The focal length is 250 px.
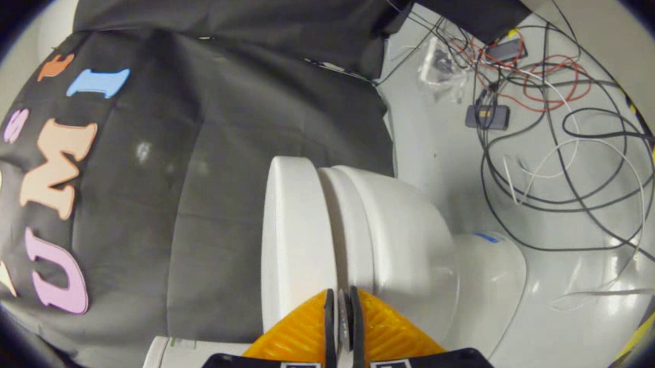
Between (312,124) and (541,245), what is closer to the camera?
(541,245)

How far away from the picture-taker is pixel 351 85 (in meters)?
0.990

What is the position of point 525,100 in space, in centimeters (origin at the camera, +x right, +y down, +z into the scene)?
(38.3, -19.8, 35.4)

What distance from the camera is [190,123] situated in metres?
0.732

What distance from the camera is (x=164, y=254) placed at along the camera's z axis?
58.7 centimetres

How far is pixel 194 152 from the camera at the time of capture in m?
0.713

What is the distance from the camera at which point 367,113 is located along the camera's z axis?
0.969m

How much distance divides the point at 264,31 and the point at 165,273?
3.400 ft

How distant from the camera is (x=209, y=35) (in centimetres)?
77.0

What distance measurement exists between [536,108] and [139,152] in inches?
40.49

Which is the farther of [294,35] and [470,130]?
[294,35]

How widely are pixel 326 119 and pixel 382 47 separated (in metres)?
0.519

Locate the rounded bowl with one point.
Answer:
(394, 233)

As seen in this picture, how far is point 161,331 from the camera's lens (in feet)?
1.618

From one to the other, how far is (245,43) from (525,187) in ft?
3.539

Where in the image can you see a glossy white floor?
(567, 272)

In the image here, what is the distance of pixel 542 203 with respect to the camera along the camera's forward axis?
1.030ft

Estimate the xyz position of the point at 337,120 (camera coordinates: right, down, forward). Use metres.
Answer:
(0.036, -0.268, 0.898)

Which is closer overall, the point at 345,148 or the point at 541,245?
the point at 541,245
